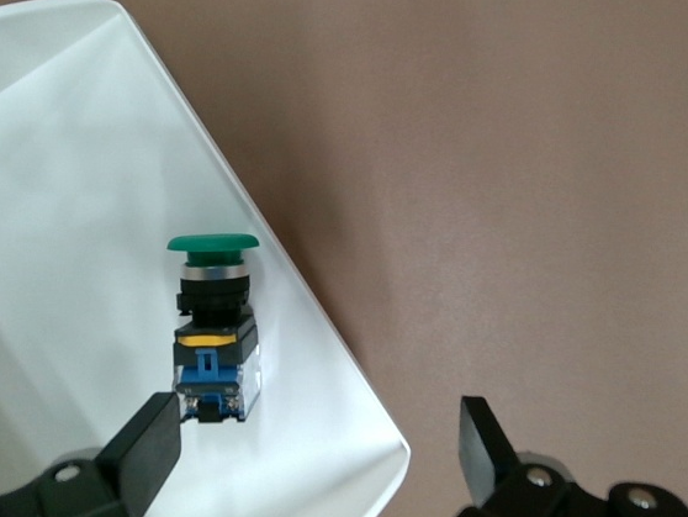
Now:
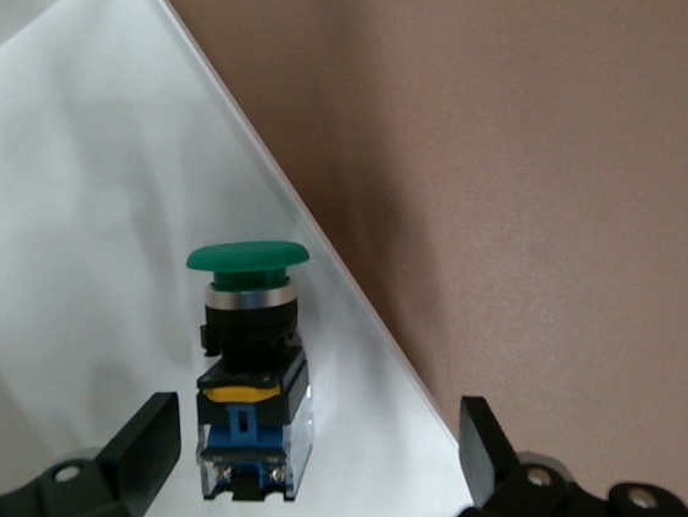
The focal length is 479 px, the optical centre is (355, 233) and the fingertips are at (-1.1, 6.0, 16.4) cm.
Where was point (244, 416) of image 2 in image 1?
[209, 358]
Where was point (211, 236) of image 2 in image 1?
[184, 230]
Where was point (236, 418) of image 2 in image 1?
[202, 360]
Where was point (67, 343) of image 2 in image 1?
[61, 315]
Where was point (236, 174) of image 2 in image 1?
[204, 183]
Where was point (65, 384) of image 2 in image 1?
[63, 351]
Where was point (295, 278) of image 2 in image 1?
[248, 260]
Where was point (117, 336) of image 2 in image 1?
[103, 309]
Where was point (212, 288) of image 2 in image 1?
[186, 265]
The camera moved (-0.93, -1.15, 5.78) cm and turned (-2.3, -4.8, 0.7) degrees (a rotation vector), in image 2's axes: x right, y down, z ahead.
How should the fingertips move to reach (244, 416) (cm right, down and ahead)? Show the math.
Match in image 1: (209, 358)
Lens distortion: small
Without the rotation = (209, 358) rotated by (2.3, 4.8, -0.7) degrees = (254, 337)
Parallax in y = 337 − 416 = -79 px
Pixels from centre = 337 − 233 = 104 px
Depth = (focal length × move down − pixels from centre × move ahead) / parallax = (479 × (-1.15) − 104 × 5.78) / (-79) = (-550.85 − 601.12) / (-79) = -1151.97 / (-79) = 14.6 cm
Right of the camera = (x − centre x) × depth / focal length = (244 − 355) × 14.6 / 479 = -3.4 cm
Down from the camera = (y − centre y) × depth / focal length = (416 − 233) × 14.6 / 479 = 5.6 cm
Offset = (right, down, depth) − fingertips = (-3.4, 5.6, 14.6) − (-1.1, 6.0, 16.4) = (-2.3, -0.4, -1.8) cm
If I closed now, would that point be between the fingertips? maybe
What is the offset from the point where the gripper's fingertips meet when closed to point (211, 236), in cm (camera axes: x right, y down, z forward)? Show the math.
Match in image 1: (184, 230)
Lens distortion: small
Without the rotation = (184, 230) rotated by (2.3, 4.8, -0.7) degrees = (228, 213)
Parallax in y = 213 − 236 = -23 px
Pixels from centre = 213 − 233 = -20 px
Depth = (focal length × move down − pixels from centre × move ahead) / parallax = (479 × (-1.15) − (-20) × 5.78) / (-23) = (-550.85 − (-115.6)) / (-23) = -435.25 / (-23) = 18.9 cm
Right of the camera = (x − centre x) × depth / focal length = (211 − 355) × 18.9 / 479 = -5.7 cm
Down from the camera = (y − centre y) × depth / focal length = (236 − 233) × 18.9 / 479 = 0.1 cm
Offset = (right, down, depth) − fingertips = (-5.7, 0.1, 18.9) − (-1.1, 6.0, 16.4) = (-4.6, -5.9, 2.5) cm
If I closed now, would that point be between the fingertips? no
